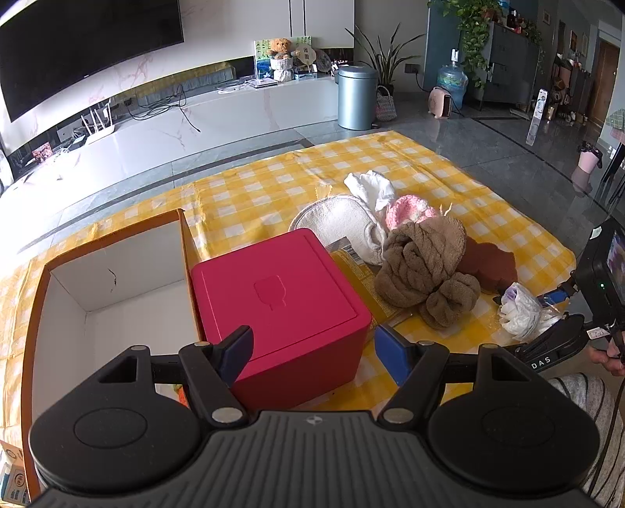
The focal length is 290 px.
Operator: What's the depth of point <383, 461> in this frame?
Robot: about 48 mm
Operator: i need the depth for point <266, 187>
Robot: about 531 mm
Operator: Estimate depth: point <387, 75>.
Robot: about 1772 mm
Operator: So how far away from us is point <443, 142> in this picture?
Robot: about 1634 mm
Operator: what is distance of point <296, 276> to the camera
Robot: about 229 mm
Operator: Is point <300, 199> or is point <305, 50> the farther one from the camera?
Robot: point <305, 50>
